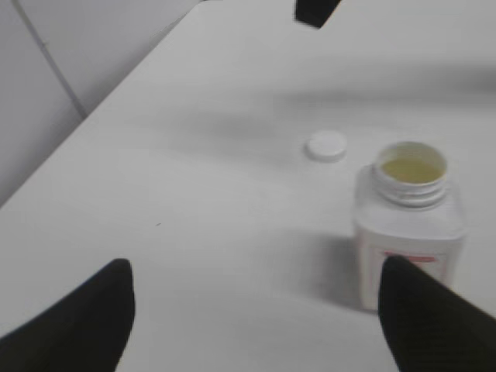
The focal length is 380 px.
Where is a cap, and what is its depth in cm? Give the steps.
Pixel: (326, 145)
Edge pixels: (305, 146), (346, 146)
Size in pixels = 346 − 305 = 41 px
True size ≈ 3.9 cm
Depth = focal length × true size / size in pixels = 380 × 3.9 / 41 = 36.1 cm
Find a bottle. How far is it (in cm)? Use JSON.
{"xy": [408, 213], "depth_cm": 18.1}
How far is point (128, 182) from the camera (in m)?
0.37
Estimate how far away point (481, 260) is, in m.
0.26
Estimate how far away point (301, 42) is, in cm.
53.7
